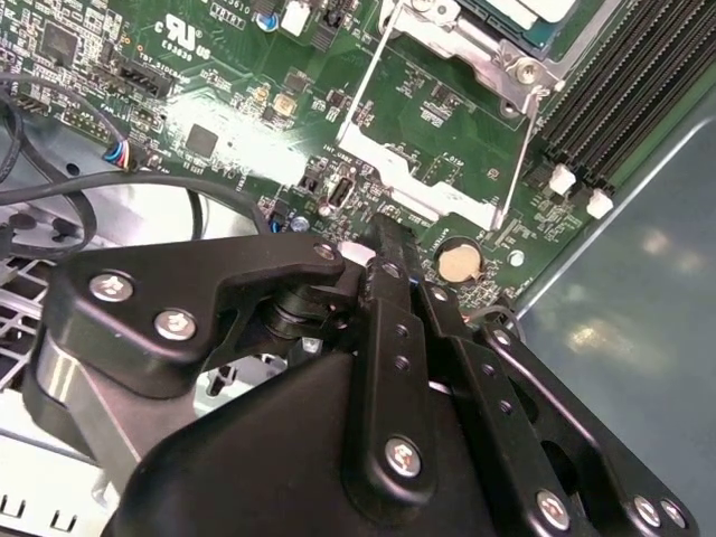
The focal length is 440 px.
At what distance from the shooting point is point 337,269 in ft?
0.376

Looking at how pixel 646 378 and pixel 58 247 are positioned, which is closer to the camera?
pixel 58 247

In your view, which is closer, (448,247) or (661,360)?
(448,247)

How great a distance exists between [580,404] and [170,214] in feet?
0.618

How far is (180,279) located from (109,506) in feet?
0.475

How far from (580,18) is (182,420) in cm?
18.1

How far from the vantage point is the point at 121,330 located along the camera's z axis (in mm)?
63

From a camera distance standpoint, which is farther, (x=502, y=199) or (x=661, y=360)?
(x=661, y=360)

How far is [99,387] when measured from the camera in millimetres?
65

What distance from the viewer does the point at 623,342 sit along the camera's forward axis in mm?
221

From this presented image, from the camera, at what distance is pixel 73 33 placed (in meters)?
0.162

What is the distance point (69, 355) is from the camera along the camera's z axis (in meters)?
0.066

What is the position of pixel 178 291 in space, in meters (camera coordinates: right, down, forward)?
(-0.031, 0.004, 0.076)

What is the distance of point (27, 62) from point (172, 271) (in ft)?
0.488

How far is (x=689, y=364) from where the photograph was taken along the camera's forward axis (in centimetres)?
22.8

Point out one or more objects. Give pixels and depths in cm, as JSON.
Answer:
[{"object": "green motherboard", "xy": [225, 66], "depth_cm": 16.8}, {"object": "round coin battery", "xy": [457, 261], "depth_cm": 20.4}]

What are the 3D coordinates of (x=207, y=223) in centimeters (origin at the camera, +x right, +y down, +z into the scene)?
(-7.2, -2.1, 21.5)

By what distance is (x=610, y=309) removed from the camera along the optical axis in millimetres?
209
